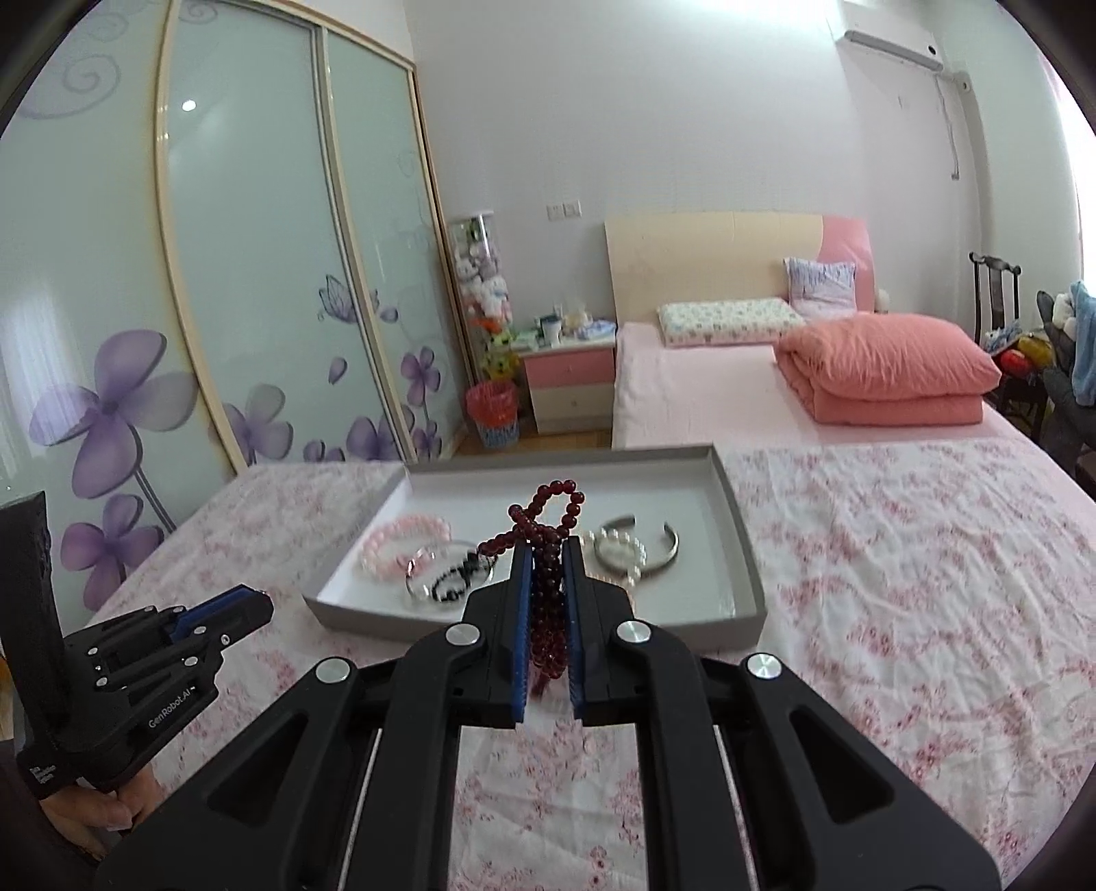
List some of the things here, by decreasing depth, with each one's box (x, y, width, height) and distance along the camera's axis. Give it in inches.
- red trash bin: [466, 380, 53, 69], 80.7 in
- pink white nightstand: [519, 334, 96, 100], 80.2 in
- floral pillow: [785, 258, 72, 62], 66.2 in
- floral pillow: [659, 297, 145, 50], 62.5 in
- pink bead bracelet: [359, 515, 92, 66], 13.9 in
- silver bangle: [404, 541, 93, 63], 13.5 in
- silver bangle: [593, 515, 87, 69], 11.3 in
- white pearl bracelet: [581, 528, 66, 63], 11.3 in

